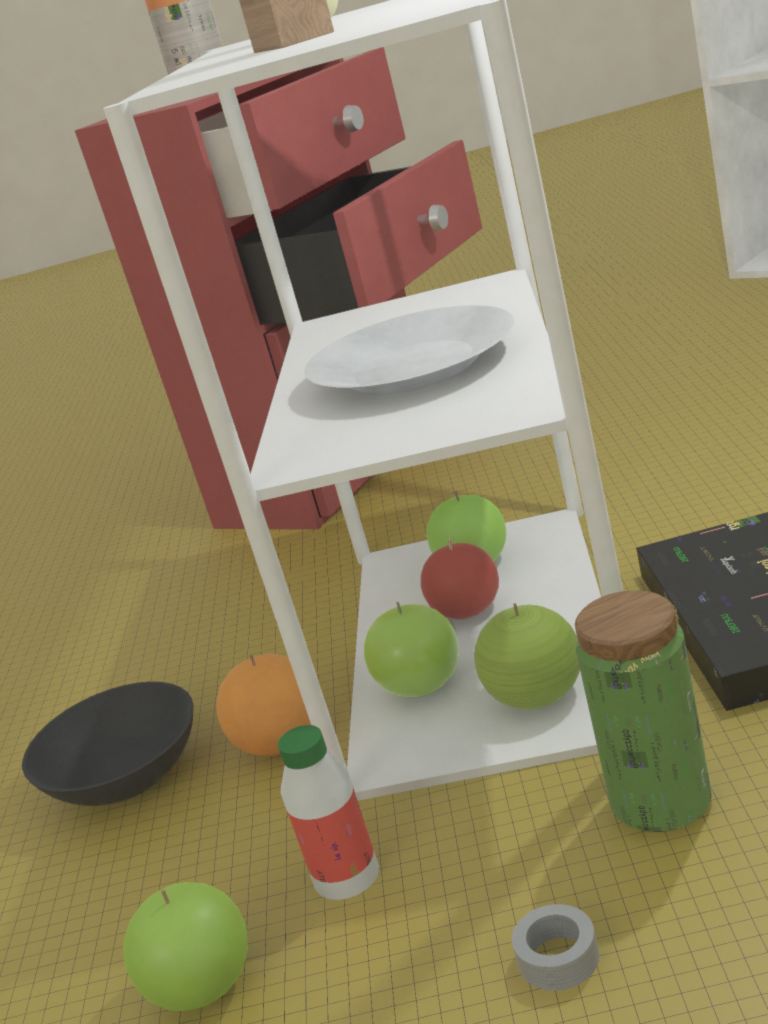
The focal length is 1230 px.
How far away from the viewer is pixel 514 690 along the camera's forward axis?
3.014 ft

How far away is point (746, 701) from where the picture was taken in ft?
2.954

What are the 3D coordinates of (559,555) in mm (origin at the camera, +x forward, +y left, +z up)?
(1165, -167, -41)

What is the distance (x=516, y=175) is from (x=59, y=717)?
617 millimetres

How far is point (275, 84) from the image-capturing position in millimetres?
1470

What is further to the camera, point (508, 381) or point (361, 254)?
point (361, 254)

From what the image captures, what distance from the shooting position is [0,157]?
332.6 centimetres

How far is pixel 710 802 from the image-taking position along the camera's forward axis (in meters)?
0.821

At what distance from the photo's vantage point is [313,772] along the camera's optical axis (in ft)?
2.606

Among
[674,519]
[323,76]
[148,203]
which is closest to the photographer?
[148,203]

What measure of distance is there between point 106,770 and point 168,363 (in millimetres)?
503

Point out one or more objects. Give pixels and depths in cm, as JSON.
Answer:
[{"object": "plate", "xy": [410, 349], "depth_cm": 99.2}]

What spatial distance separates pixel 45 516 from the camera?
1641mm

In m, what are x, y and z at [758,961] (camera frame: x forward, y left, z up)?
(0.694, -0.212, -0.254)

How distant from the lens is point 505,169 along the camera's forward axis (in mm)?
1100

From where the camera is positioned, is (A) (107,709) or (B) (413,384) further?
(A) (107,709)

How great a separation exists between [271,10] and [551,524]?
1.970ft

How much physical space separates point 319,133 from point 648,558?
561 mm
